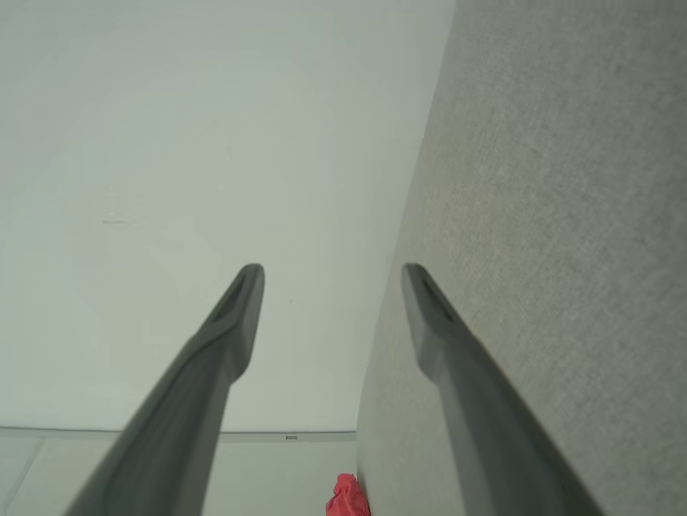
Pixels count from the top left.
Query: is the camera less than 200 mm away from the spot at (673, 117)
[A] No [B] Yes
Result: [B] Yes
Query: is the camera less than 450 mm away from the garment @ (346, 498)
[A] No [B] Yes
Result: [A] No
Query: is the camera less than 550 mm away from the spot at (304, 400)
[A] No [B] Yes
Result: [A] No
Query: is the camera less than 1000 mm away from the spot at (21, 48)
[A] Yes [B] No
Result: [A] Yes
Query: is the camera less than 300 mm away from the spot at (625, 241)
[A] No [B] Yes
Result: [B] Yes
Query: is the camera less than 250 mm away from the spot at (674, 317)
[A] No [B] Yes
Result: [B] Yes
